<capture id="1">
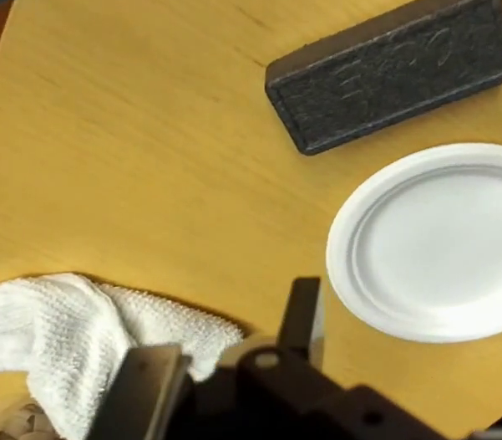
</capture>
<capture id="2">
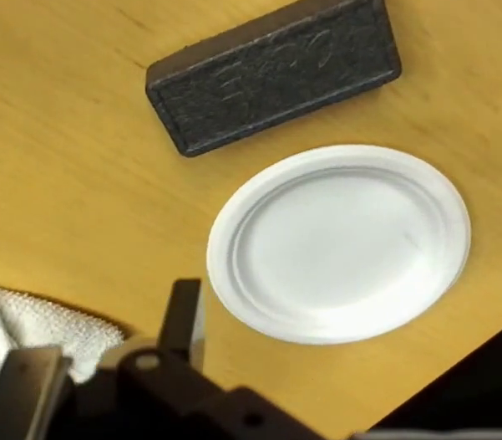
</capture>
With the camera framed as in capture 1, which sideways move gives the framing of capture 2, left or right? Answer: right
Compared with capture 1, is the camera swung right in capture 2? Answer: yes
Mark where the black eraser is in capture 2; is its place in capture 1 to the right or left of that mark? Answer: right
